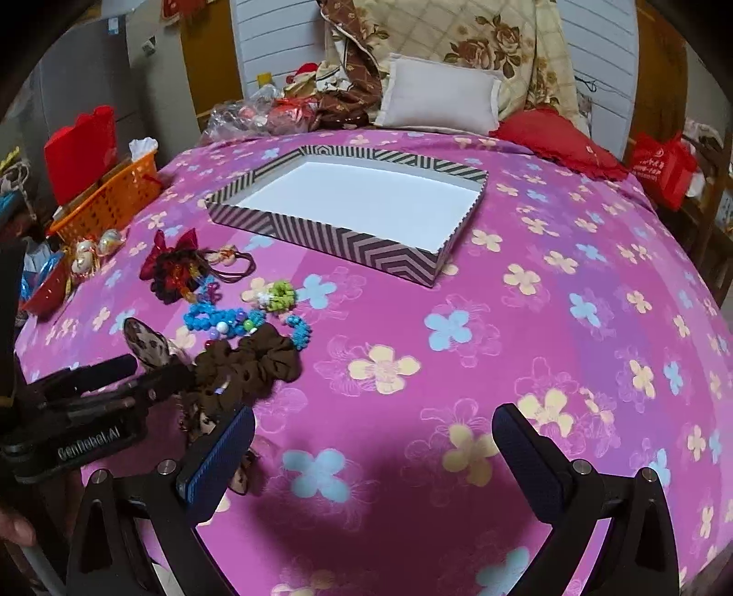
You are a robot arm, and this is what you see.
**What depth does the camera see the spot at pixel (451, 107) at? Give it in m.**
~0.675 meters

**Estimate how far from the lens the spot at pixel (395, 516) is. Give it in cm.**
~12.9 centimeters

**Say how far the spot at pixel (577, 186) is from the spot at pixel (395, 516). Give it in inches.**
~24.8 inches

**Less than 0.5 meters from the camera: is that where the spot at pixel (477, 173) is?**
Yes

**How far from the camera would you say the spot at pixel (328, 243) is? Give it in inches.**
~10.1 inches

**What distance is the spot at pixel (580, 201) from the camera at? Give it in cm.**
~35.9 centimeters

